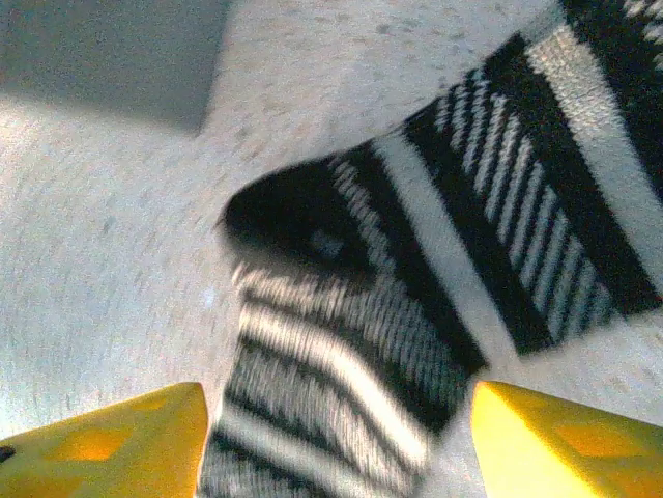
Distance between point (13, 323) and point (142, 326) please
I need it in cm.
9.9
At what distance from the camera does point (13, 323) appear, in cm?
22.9
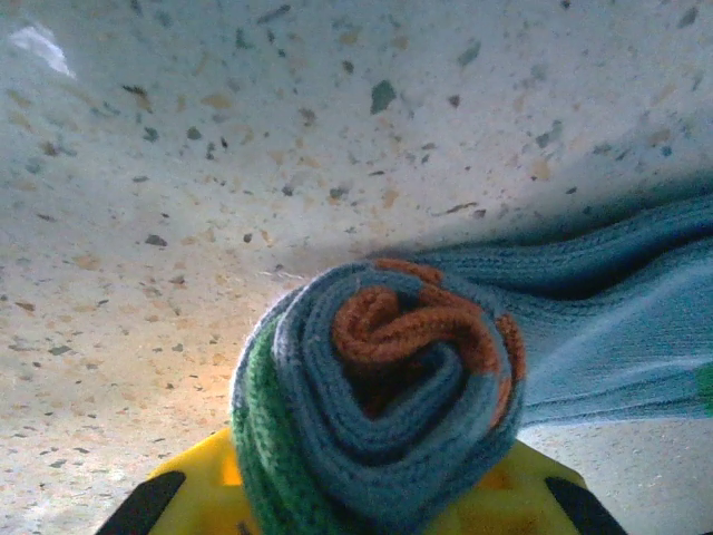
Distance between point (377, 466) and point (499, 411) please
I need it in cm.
2.1
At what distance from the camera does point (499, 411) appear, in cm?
6.8
